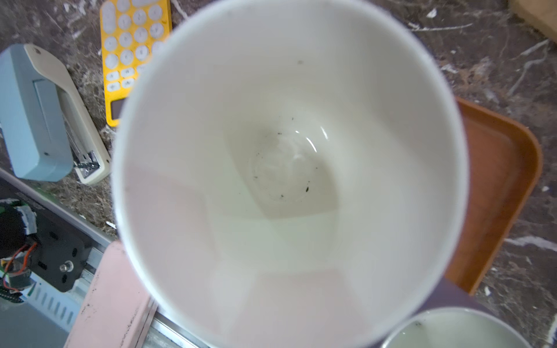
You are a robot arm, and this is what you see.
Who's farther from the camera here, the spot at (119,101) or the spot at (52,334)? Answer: the spot at (52,334)
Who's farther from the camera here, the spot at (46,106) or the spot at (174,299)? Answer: the spot at (46,106)
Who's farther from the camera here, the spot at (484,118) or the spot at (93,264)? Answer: the spot at (93,264)
